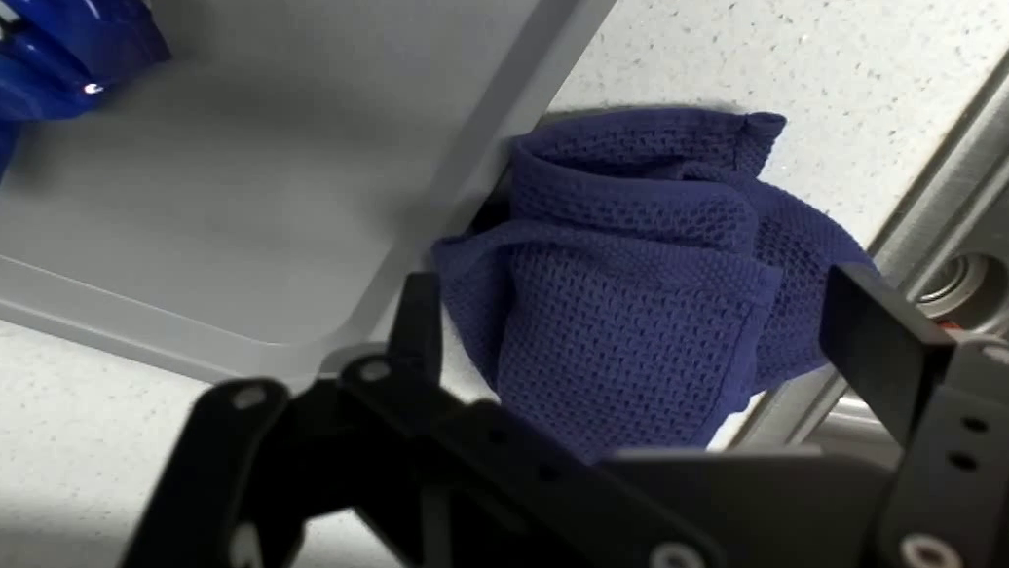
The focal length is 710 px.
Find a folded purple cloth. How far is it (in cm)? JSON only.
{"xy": [639, 301], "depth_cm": 26.9}
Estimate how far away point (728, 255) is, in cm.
26.3
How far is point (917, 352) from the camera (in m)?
0.12
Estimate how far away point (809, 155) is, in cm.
31.2
